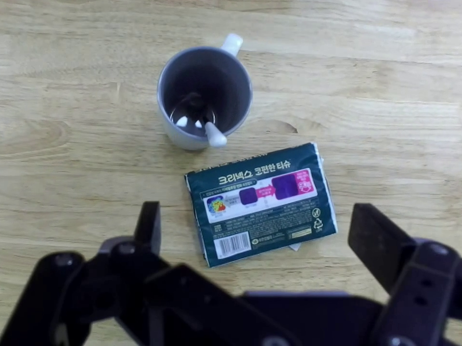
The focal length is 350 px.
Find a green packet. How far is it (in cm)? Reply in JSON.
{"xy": [260, 195], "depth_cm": 40.1}
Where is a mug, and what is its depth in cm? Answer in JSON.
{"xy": [205, 80], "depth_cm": 37.3}
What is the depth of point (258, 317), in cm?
7.7
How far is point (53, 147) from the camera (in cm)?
41.7
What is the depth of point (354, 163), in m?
0.445
